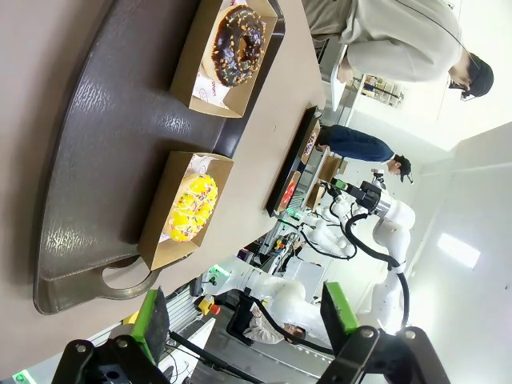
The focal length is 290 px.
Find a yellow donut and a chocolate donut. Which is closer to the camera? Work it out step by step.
Yellow donut: pixel (198, 192), depth ≈ 35.5 cm
Chocolate donut: pixel (234, 51), depth ≈ 27.6 cm
Comparison: 27.6 < 35.5
Answer: chocolate donut
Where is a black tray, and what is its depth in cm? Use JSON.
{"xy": [123, 123], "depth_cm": 23.4}
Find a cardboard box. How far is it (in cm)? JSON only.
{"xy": [221, 166], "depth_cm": 41.0}
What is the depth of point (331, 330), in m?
0.11
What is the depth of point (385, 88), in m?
4.45
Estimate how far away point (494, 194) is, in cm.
235.2
